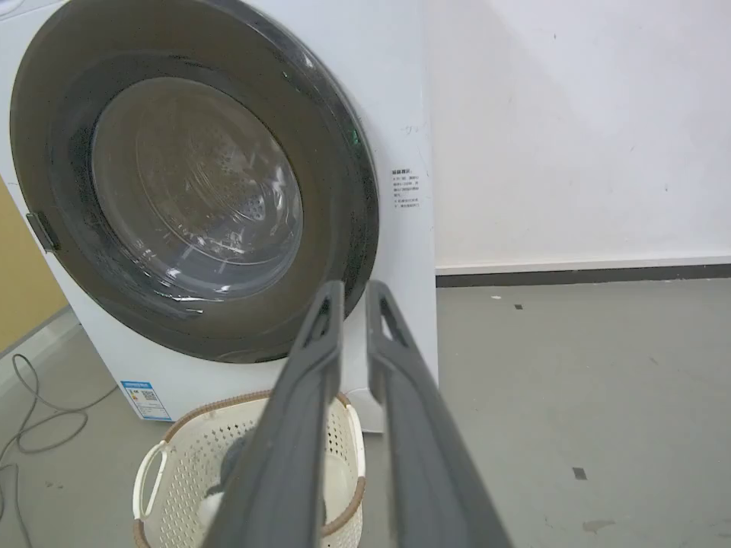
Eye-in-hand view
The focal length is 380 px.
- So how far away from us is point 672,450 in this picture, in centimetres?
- The camera is 60.2 cm from point 672,450.
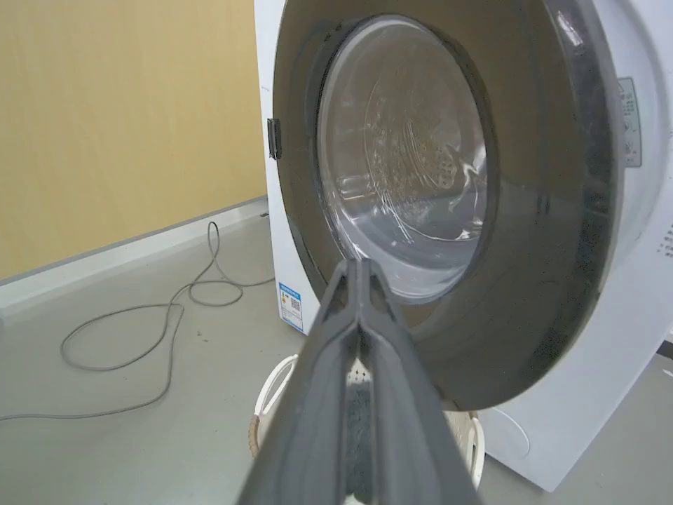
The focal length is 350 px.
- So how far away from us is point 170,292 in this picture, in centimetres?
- The camera is 96.4 cm from point 170,292.
